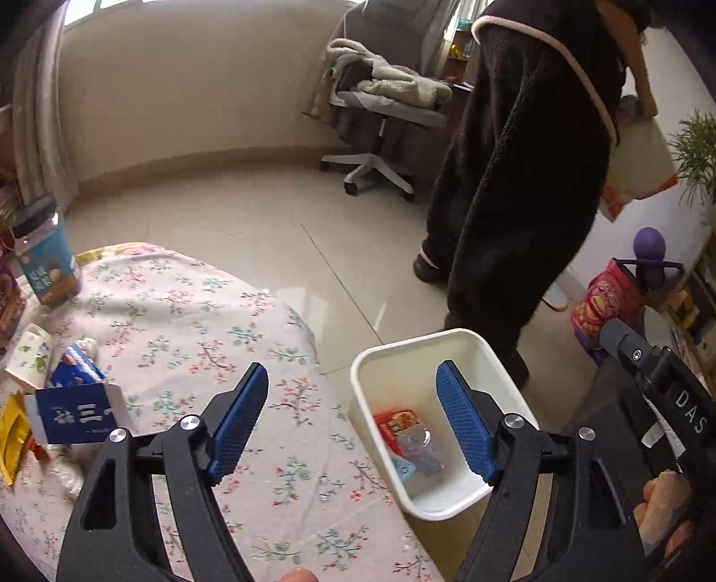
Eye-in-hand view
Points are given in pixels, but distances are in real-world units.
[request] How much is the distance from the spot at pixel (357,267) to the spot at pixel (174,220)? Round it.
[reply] 76 cm
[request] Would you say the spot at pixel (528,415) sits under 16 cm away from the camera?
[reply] No
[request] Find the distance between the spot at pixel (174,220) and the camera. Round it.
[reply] 90 cm
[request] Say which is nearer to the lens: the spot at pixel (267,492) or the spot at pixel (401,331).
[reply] The spot at pixel (267,492)
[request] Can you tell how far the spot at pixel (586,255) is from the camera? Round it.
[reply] 101 cm
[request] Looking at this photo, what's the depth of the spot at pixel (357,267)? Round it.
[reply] 90 cm
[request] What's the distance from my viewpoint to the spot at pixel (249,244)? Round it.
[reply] 88 cm
